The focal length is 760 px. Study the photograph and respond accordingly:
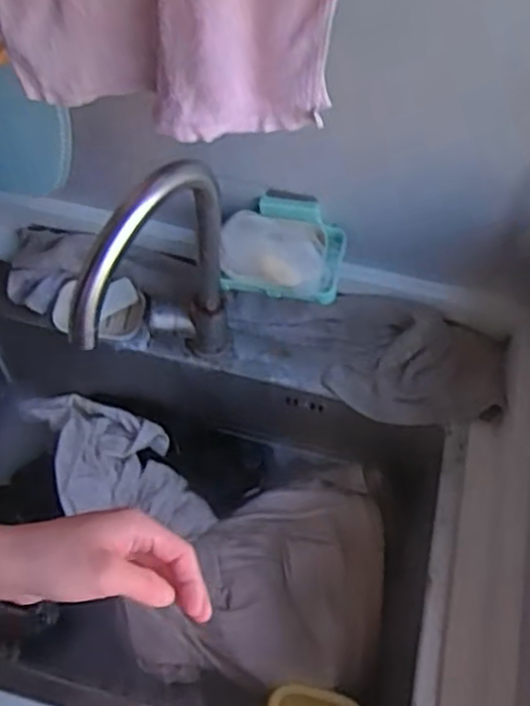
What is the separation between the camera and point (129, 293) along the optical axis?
2.853ft

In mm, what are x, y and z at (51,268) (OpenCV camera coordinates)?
(-253, -100, 875)

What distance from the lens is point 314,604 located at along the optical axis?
88.1 cm

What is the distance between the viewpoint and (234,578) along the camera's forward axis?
2.905 ft

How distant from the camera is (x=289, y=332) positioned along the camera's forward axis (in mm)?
868

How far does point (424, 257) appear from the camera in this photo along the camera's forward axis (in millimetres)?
819

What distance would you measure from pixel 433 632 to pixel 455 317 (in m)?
0.33

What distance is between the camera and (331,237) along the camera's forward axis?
79.5cm

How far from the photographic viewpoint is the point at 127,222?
52.4cm

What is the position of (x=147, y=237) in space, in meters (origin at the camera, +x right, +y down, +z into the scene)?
(-0.135, -0.133, 0.860)

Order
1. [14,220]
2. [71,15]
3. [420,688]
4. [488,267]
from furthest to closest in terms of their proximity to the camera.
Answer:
[14,220] → [488,267] → [420,688] → [71,15]

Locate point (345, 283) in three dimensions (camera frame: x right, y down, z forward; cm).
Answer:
(8.9, -7.8, 85.6)

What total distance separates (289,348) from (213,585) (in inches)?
11.27

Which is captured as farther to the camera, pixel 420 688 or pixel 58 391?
pixel 58 391

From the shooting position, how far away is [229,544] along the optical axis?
0.91 meters

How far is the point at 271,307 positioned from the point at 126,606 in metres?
0.38

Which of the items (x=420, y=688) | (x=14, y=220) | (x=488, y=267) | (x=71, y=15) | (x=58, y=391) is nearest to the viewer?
(x=71, y=15)

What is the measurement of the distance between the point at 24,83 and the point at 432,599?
596mm

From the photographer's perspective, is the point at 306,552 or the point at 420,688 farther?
the point at 306,552

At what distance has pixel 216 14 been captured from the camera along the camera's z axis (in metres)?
0.46

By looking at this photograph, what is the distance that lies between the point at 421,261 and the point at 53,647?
0.59 meters

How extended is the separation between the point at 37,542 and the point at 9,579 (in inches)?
0.98
